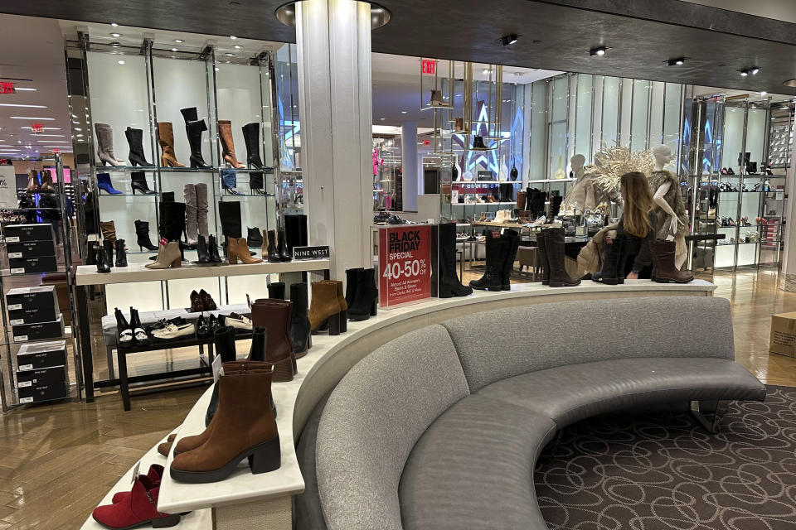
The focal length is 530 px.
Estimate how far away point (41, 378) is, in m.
3.736
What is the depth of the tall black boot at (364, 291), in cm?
263.7
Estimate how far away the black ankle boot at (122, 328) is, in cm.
367.0
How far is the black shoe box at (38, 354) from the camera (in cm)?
372.7
